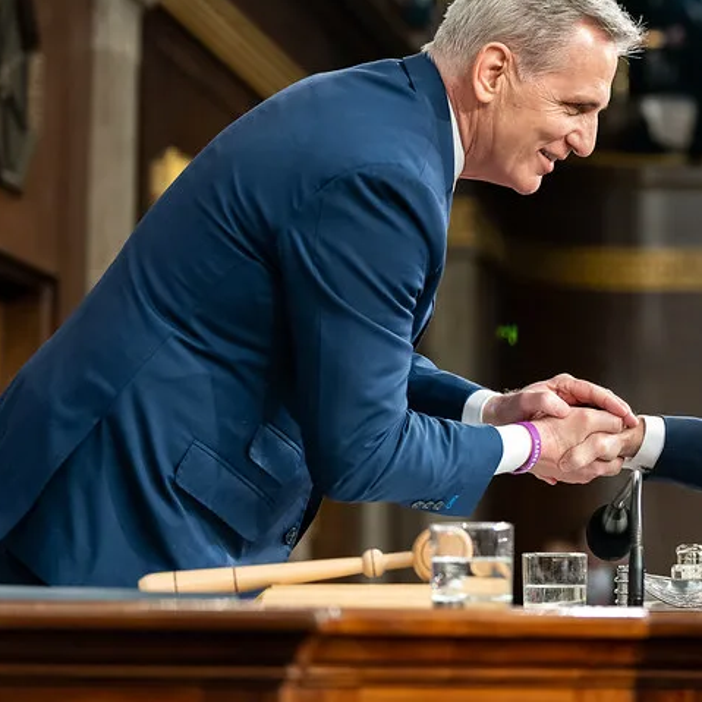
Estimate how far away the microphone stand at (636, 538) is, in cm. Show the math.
Edge pixels: (639, 472), (635, 606)
Real size ≈ 19.8 cm
Apparent size = √((639 - 635)² + (606 - 472)²) = 134 px
Focal length ≈ 4370 px
Distance = focal length · real size / apparent size = 4370 · 19.8 / 134 = 645.7 cm
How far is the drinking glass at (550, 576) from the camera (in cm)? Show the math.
Edge pixels: (522, 580), (587, 580)
Real size ≈ 7.9 cm
Apparent size = 587 - 522 = 65 px
Distance = focal length · real size / apparent size = 4370 · 7.9 / 65 = 531.1 cm
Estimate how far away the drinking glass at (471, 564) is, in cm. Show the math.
Edge pixels: (430, 565), (514, 565)
Real size ≈ 9.3 cm
Apparent size = 514 - 430 = 84 px
Distance = focal length · real size / apparent size = 4370 · 9.3 / 84 = 483.8 cm
